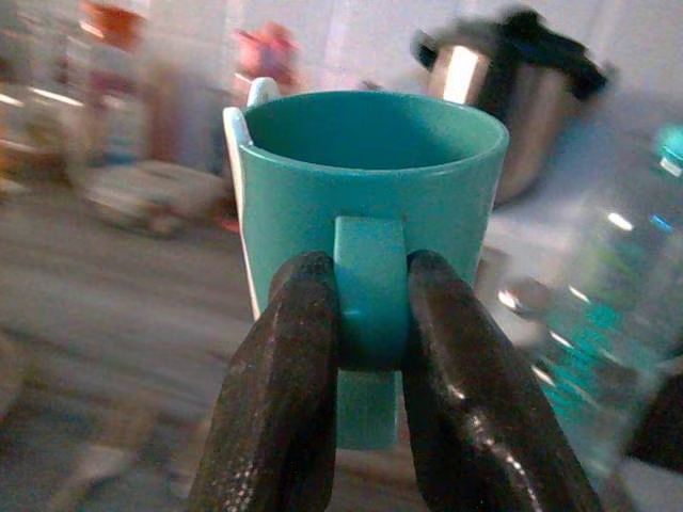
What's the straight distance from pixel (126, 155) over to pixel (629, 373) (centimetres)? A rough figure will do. It's about 62 cm.
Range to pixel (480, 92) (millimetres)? I'd estimate 402 mm.
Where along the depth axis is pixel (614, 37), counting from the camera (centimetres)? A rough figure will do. 53 cm from the camera.
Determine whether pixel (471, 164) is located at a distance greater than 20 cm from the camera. no
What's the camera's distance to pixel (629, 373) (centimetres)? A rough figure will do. 23 cm, roughly.
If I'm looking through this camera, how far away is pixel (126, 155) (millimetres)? 601 mm.
